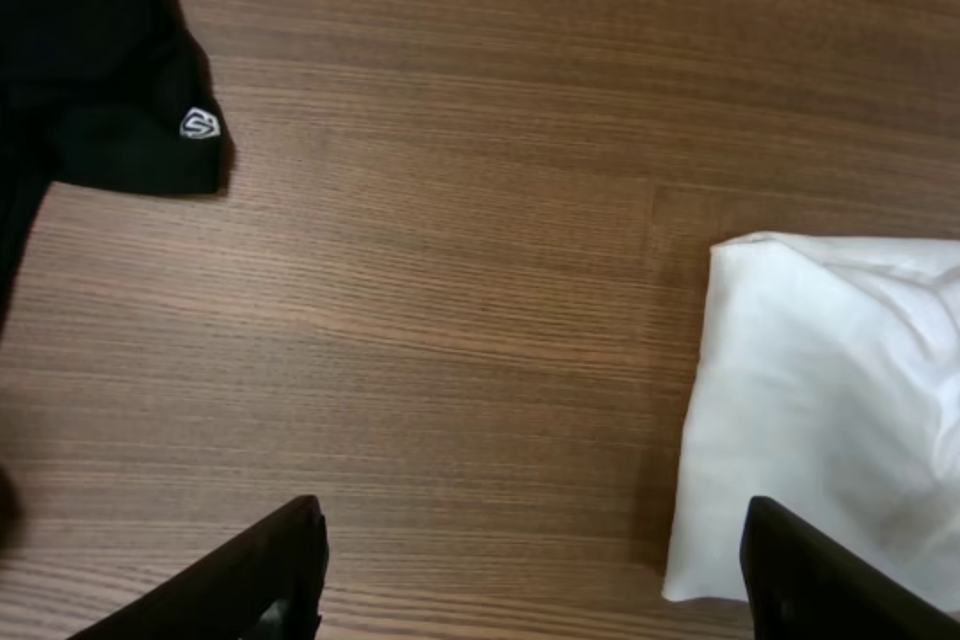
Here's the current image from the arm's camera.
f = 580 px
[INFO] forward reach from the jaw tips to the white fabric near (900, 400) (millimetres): 170
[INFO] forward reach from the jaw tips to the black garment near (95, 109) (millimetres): 200
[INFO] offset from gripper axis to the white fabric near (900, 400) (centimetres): 18.1 to the right, 9.0 down
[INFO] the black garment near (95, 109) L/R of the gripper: left
